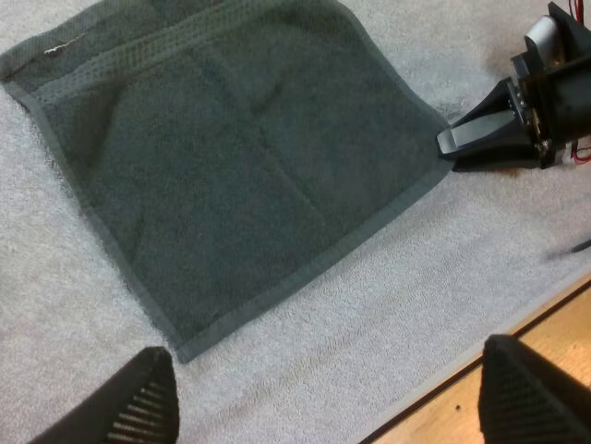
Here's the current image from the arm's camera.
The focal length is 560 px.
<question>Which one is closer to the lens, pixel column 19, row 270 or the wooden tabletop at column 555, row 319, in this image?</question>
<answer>Pixel column 19, row 270</answer>
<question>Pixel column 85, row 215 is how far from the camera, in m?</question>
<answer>About 0.403 metres</answer>
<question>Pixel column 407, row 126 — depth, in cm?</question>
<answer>About 50.1 centimetres</answer>
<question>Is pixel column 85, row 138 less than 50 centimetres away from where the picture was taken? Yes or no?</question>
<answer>Yes</answer>
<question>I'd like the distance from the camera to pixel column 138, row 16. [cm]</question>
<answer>About 46.6 centimetres</answer>
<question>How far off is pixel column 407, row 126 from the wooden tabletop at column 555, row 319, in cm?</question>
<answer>About 20.7 centimetres</answer>
